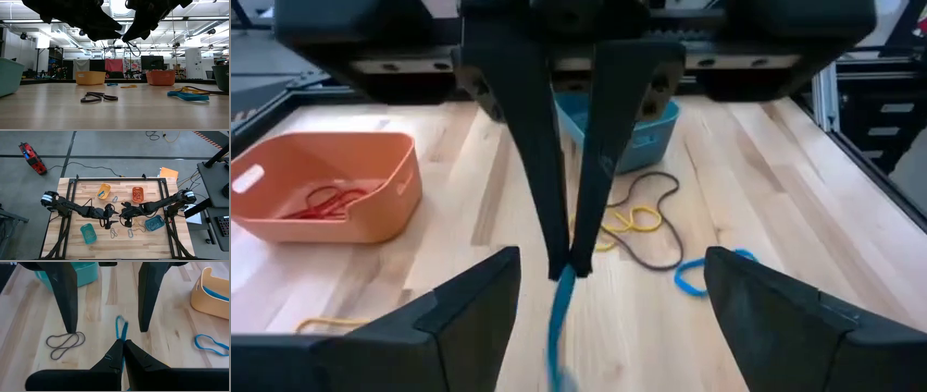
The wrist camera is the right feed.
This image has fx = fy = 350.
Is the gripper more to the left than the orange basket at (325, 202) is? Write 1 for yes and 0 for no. 0
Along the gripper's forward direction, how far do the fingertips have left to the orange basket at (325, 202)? The orange basket at (325, 202): 23 centimeters.
